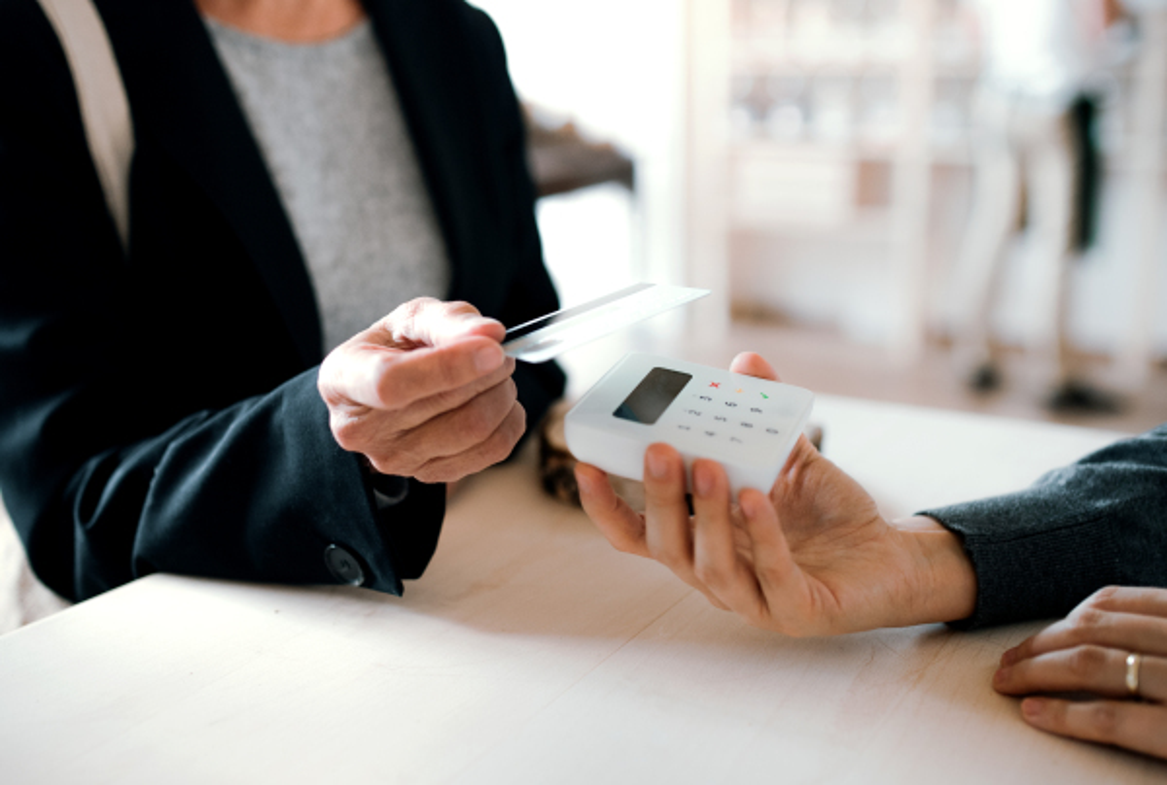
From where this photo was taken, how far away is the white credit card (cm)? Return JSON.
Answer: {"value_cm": 45.2}
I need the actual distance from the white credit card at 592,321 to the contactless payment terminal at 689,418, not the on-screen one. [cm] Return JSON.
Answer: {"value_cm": 4.7}
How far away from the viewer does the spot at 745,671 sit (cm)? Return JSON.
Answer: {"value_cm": 45.3}
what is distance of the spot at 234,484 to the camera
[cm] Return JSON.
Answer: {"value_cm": 52.0}
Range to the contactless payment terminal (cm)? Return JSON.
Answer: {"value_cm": 44.7}
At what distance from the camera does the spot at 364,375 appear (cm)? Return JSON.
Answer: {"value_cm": 42.1}
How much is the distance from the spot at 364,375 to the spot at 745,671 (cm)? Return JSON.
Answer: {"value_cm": 16.5}
